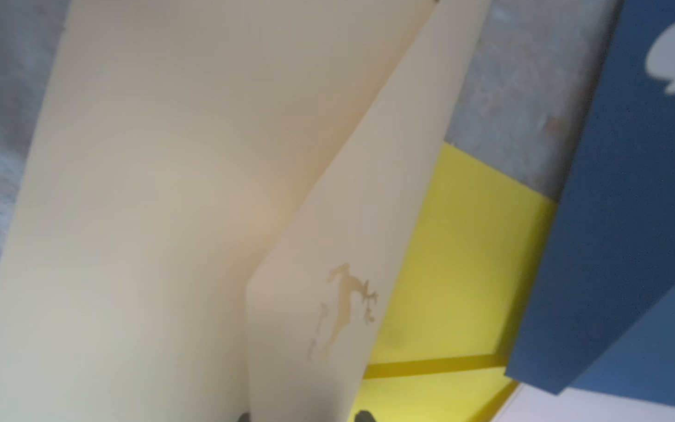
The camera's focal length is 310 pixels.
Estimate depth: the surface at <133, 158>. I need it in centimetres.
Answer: It's 9.0cm away.
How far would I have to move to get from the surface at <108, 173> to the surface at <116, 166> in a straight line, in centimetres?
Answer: About 0.3cm, straight-line.
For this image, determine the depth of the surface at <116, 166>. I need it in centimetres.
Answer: Around 8.8cm.
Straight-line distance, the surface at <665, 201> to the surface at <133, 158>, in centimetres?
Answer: My estimate is 16.2cm.
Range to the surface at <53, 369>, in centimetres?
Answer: Roughly 8.4cm.
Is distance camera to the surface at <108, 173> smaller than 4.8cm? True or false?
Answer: false
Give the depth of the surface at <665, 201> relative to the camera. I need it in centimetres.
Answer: It's about 10.8cm away.
